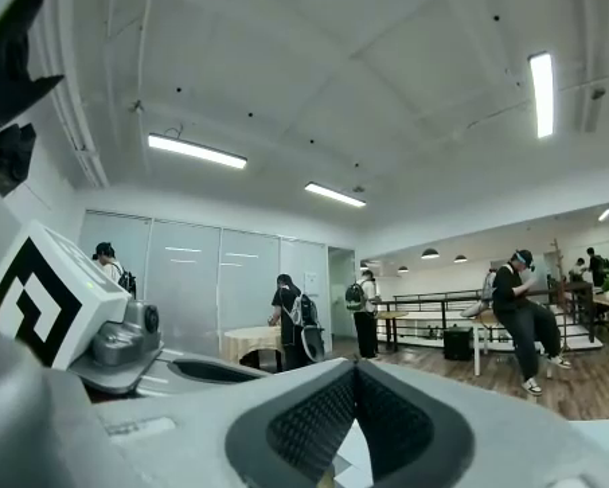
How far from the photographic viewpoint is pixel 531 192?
187.8 cm

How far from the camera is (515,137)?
2003mm

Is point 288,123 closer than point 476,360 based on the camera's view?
No

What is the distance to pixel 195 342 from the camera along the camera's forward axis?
281.5 centimetres

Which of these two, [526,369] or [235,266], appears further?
[235,266]

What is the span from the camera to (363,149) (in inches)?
128.03

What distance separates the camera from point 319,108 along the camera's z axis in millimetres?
2576

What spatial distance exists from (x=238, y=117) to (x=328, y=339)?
13.570ft

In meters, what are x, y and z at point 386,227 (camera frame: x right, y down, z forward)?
(1.831, -0.386, 4.323)

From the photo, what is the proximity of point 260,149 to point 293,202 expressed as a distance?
49.60 inches

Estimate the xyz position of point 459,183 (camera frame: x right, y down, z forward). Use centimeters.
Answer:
(276.9, -119.3, 297.9)

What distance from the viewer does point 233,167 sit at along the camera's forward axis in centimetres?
369.6

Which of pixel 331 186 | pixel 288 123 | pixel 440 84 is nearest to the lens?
pixel 440 84

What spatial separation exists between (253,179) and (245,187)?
0.231m

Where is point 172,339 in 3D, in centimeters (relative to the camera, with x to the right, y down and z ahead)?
(-198.3, 132.3, 268.0)

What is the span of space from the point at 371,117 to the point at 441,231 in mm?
2349

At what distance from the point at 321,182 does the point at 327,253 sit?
4.969ft

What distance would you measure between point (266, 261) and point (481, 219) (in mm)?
3828

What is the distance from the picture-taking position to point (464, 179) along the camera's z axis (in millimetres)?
2896

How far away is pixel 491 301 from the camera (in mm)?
1705

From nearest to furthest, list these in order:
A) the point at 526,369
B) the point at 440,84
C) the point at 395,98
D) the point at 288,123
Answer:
the point at 526,369 < the point at 440,84 < the point at 395,98 < the point at 288,123

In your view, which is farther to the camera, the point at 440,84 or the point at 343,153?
the point at 343,153

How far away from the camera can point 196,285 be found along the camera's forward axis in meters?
3.035
